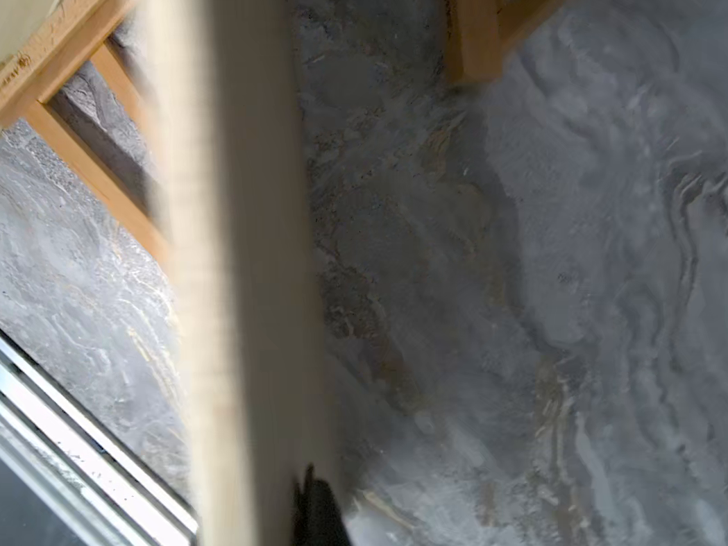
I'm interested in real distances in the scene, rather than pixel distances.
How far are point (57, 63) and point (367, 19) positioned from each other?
239 mm

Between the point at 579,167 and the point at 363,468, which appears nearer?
the point at 579,167

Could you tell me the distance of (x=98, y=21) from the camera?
31.6cm

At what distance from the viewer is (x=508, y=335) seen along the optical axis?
1.155ft

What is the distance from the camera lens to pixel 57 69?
12.61 inches

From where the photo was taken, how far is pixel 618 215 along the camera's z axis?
0.341 m

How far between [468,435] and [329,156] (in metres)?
0.214

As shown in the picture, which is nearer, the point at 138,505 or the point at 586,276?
the point at 586,276

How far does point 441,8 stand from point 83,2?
0.262 meters

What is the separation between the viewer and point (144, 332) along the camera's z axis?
362mm

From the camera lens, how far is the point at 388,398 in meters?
0.360

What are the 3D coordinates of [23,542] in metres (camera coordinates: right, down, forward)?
(-0.309, 0.229, 0.386)

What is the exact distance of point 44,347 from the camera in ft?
1.204

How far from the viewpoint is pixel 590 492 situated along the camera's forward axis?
36.2 centimetres

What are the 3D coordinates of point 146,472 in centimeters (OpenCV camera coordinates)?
(-18.6, 15.7, 37.6)

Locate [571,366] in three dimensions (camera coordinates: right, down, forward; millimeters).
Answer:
(136, 58, 353)

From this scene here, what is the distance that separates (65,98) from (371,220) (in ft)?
0.880

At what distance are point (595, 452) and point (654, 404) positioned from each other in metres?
0.048

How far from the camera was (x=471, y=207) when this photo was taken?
34.4 cm

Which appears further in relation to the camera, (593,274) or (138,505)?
(138,505)

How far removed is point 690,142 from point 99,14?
0.417 m
